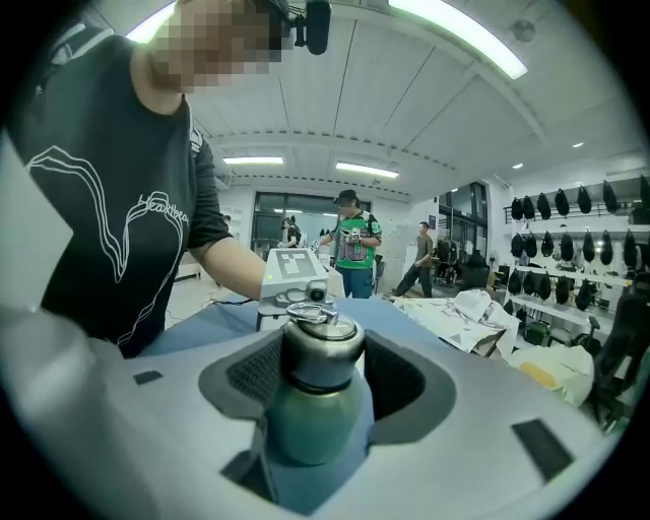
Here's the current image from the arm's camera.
Check which of point 456,180 and point 223,175 is farther from the camera.
=> point 223,175
Check which of point 387,320 and point 355,131 is farther from the camera.
=> point 355,131
Check which of point 457,317 and point 389,243 is farther from the camera.
=> point 389,243
At what distance from the camera does point 185,265 appear in m? Just the number.
=> 2.80
